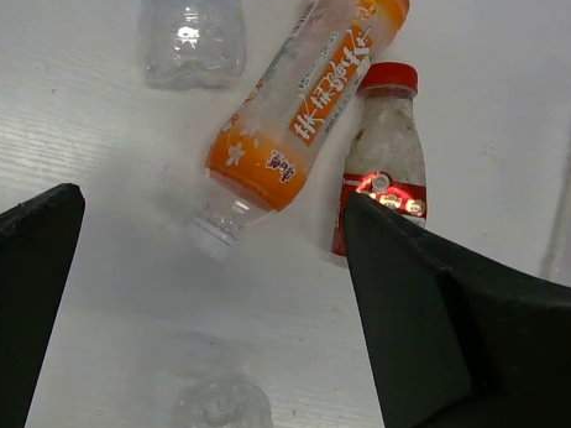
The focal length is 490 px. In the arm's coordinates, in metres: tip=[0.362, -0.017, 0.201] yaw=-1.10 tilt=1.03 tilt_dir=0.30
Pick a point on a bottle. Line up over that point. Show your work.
Bottle: at (193, 20)
Spot straight below the gripper: (149, 199)
Gap right in the image: about 0.022 m
Gap up in the image: about 0.114 m
Image right, in the arm's axes = (cos(yaw), sin(yaw)) = (cos(-1.10), sin(-1.10)) = (0.454, -0.891)
Image up, in the arm's axes = (-sin(yaw), cos(yaw)) = (0.891, 0.454)
Move = gap right * image right + gap up * image up = 0.022 * (0.454, -0.891) + 0.114 * (0.891, 0.454) = (0.112, 0.032) m
New position = tip + move = (0.362, -0.017) + (0.112, 0.032) = (0.474, 0.015) m
Length of the move = sqrt(0.112^2 + 0.032^2) = 0.116 m
Lined up before the move (within 0.02 m)? 0.116 >= 0.02, so no
